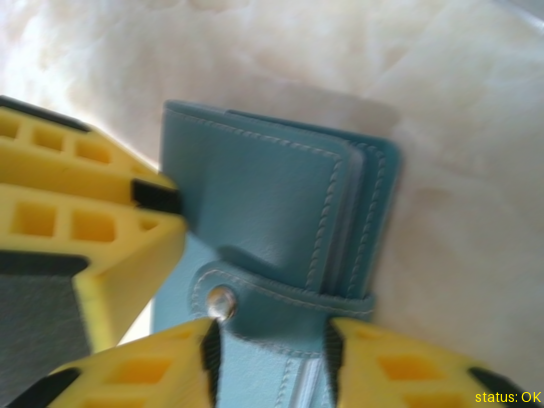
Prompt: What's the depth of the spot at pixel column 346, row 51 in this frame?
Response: The camera is separated from the spot at pixel column 346, row 51 by 3.4 inches.

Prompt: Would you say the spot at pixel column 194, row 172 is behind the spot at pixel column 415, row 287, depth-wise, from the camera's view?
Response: Yes

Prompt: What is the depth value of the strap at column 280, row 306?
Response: The strap at column 280, row 306 has a depth from the camera of 3.6 inches.

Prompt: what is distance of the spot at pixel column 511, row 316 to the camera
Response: The spot at pixel column 511, row 316 lies at roughly 2.9 inches from the camera.

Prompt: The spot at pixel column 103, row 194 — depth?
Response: The camera sees the spot at pixel column 103, row 194 at a depth of 3.9 inches.

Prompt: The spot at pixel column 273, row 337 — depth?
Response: Seen from the camera, the spot at pixel column 273, row 337 lies at a depth of 3.8 inches.

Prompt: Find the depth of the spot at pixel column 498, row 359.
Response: The picture puts the spot at pixel column 498, row 359 at a depth of 3.1 inches.

